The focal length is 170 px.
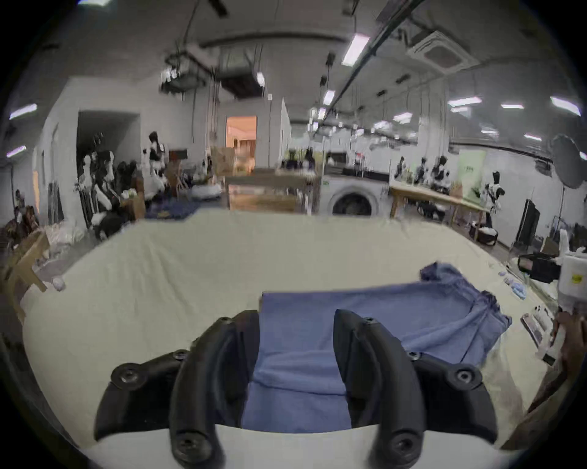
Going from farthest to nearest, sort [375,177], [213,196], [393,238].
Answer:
[213,196] → [375,177] → [393,238]

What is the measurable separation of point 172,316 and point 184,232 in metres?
0.432

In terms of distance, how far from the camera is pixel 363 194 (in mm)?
1333

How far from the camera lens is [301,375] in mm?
207

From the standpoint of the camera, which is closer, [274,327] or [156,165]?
[274,327]

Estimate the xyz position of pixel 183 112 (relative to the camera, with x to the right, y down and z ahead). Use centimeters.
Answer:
(-360.6, -404.1, 402.6)

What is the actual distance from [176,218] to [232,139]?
6152 millimetres

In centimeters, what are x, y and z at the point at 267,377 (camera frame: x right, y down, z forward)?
(-3.8, 21.0, 19.8)

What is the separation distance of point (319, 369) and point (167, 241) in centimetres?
62.2

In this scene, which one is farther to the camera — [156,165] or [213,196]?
[213,196]

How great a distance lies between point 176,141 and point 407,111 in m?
8.817

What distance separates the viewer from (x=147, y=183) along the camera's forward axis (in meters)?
3.269

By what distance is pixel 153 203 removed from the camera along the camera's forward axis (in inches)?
104.09

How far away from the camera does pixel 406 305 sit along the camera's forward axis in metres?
0.332

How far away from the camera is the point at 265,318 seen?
12.02 inches

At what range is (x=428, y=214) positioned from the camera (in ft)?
11.004

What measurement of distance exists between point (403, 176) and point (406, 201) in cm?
165.4

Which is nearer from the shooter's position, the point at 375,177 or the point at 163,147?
the point at 375,177

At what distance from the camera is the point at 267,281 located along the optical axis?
0.411 m

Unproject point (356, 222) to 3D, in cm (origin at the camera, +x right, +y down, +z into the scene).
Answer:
(32.5, -6.5, 86.6)

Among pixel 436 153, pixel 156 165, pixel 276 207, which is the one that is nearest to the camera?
pixel 276 207

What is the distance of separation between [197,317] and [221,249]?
276 millimetres

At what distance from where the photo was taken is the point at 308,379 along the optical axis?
0.200 m
